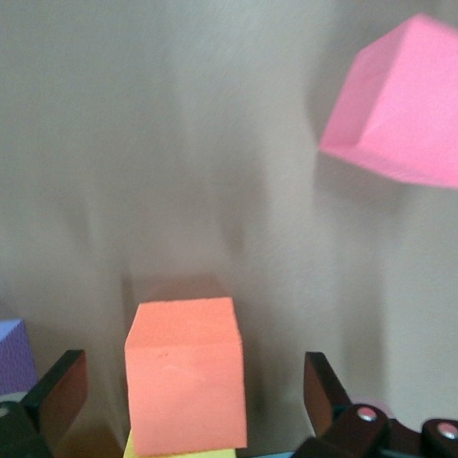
Question: Across and up/down, how far is the pink block at (428, 94) from where the TCP is pointing? Give it in inches. No need to be exact.
Answer: 4 inches to the right and 5 inches up

Question: At what distance from the camera does the pink block at (428, 94) appear? Give it in inches. No need to be exact.
Answer: about 6 inches

